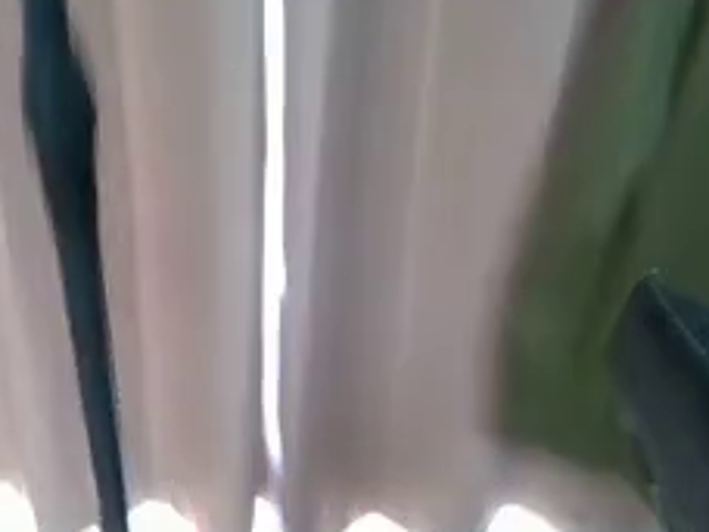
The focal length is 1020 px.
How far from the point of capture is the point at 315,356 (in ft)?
3.406

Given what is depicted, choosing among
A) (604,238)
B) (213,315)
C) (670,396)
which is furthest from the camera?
(213,315)

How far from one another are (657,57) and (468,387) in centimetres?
46.9

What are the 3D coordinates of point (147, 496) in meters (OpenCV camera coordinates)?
(-0.250, 0.279, 1.199)

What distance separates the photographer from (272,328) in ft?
3.301

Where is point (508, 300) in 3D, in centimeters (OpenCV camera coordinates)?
(13.7, 3.3, 98.5)

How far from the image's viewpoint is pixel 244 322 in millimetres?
1000

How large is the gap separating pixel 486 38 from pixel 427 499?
1.915 ft

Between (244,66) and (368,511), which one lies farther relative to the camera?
(368,511)

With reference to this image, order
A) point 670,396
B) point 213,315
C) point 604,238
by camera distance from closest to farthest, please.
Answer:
point 670,396
point 604,238
point 213,315

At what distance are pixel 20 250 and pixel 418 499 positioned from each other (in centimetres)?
56.0

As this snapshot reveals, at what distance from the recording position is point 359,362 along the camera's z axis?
3.445 ft

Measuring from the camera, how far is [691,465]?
0.158m

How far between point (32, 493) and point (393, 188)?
597 millimetres

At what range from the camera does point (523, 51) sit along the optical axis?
0.826 meters

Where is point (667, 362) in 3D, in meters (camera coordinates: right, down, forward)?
(0.047, 0.015, 0.168)

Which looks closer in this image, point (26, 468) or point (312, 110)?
point (312, 110)

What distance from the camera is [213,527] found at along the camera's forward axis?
3.992 feet

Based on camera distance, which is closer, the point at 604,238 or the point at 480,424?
the point at 604,238

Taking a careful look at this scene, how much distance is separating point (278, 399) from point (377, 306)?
0.160 metres

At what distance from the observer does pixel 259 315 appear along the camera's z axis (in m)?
0.997

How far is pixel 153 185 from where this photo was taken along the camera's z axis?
906 millimetres

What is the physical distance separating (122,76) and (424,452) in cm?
54.8
